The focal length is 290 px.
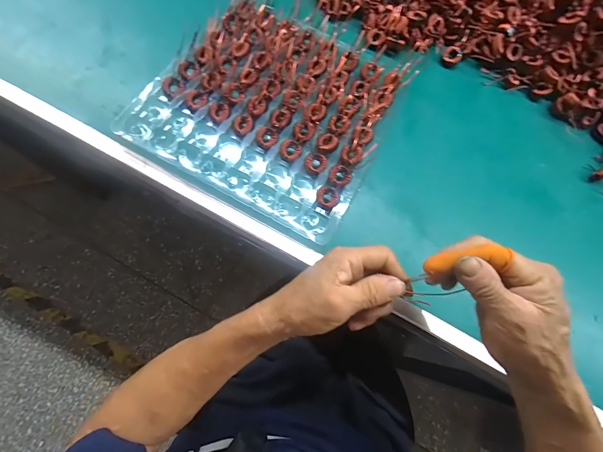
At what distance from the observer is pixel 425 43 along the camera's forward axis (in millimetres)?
417

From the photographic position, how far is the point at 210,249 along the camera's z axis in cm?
102.4

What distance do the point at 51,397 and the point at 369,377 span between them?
93.3 cm

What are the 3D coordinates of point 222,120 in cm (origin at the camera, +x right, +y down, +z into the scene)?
(-9.9, -13.2, 35.6)

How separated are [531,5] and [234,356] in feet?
1.982

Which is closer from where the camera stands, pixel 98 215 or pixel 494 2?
pixel 494 2

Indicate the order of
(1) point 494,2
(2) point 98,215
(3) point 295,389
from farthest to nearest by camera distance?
1. (2) point 98,215
2. (1) point 494,2
3. (3) point 295,389

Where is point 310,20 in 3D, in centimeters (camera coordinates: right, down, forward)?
(1.2, -28.8, 40.2)

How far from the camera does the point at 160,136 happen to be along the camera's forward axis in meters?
0.352

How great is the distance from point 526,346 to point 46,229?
130.3cm

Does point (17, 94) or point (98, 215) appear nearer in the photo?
point (17, 94)

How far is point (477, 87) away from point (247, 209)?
0.393m

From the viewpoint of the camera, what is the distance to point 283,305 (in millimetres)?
244

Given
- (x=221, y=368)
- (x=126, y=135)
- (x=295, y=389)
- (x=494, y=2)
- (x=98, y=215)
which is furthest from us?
(x=98, y=215)

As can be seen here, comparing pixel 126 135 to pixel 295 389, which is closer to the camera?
pixel 126 135

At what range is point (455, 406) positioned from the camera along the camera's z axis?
3.160ft

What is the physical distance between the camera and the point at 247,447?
31.8cm

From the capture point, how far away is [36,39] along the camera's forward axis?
15.37 inches

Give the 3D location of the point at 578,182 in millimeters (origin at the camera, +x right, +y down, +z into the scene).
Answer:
(385, -61, 398)

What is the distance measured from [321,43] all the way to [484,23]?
0.806 feet

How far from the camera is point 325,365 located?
1.321 feet

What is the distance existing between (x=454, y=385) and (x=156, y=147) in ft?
3.418

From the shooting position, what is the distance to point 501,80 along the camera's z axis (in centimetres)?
43.5
